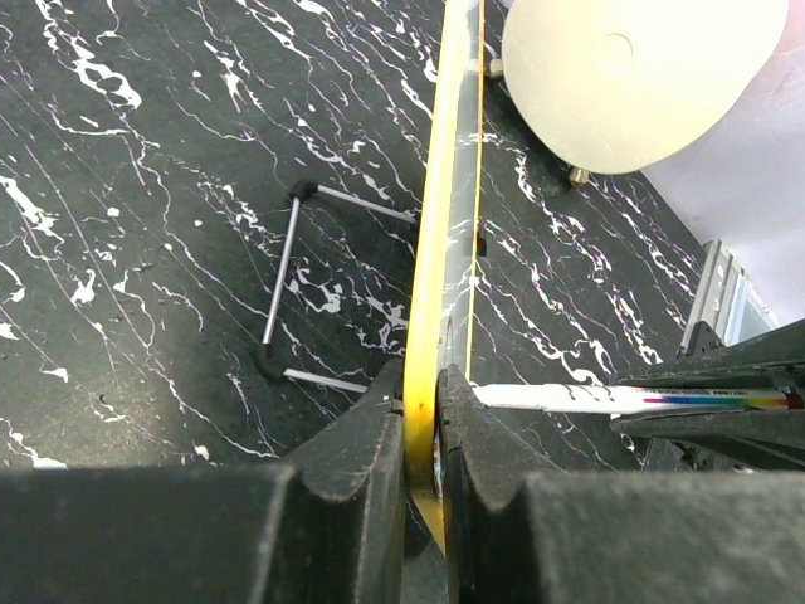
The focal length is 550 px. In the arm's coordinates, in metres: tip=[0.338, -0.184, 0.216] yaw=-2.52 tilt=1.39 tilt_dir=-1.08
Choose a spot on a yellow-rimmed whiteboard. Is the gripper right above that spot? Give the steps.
Yellow-rimmed whiteboard: at (442, 295)
Where the gripper would land: (215, 477)
Error right in the picture ≈ -0.013 m, after correcting for the viewing angle (in raw pixels, the point is right of the landing spot)
Error up in the picture ≈ 0.008 m
Picture right, in the arm's axes = (cos(yaw), sin(yaw)) = (cos(-2.52), sin(-2.52)) = (-0.813, -0.582)
Picture up, in the arm's axes = (-sin(yaw), cos(yaw)) = (0.582, -0.813)
Move = error right * picture right + error up * picture up = -0.013 * (-0.813, -0.582) + 0.008 * (0.582, -0.813) = (0.015, 0.001) m
Goal = tip + move = (0.338, -0.184) + (0.015, 0.001) = (0.353, -0.183) m
Distance to move = sqrt(0.015^2 + 0.001^2) = 0.015 m
Lined up (within 0.02 m)? 0.015 < 0.02, so yes
